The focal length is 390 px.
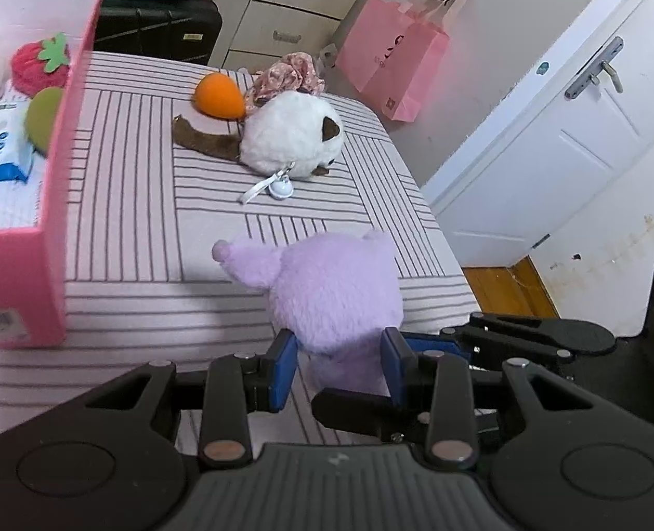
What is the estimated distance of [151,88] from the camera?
0.316m

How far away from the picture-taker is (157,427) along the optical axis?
0.233ft

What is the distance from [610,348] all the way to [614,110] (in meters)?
1.107

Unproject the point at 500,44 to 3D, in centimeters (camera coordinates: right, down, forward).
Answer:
(38.9, -49.2, 70.6)

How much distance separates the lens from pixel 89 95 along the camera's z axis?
0.896 feet

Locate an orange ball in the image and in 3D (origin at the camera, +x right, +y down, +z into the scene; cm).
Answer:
[218,96], at (-9.9, -15.1, 31.6)

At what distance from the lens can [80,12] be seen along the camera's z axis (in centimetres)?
23.4

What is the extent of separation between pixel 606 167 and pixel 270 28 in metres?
1.291

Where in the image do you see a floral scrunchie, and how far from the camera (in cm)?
[288, 75], 35.0 cm

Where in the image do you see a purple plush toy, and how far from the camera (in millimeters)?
[332,291], 163 millimeters

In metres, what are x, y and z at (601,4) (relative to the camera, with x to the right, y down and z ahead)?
(0.570, -0.534, 0.510)

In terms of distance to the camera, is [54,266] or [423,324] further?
[423,324]

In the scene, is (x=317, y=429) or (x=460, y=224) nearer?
(x=317, y=429)

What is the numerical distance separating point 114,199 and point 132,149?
5.5 cm

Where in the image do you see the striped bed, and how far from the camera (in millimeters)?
(150, 217), 249 millimeters

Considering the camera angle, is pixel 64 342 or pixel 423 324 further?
pixel 423 324

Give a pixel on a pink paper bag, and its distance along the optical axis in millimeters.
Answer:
[389, 63], 892 millimeters

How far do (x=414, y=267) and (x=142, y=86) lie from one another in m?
0.313

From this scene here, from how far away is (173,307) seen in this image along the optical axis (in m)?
0.224

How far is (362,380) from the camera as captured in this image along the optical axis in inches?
6.17

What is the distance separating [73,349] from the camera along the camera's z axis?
0.178m

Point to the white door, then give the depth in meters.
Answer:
(592, 134), 0.932 meters

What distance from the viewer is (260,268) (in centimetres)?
16.8
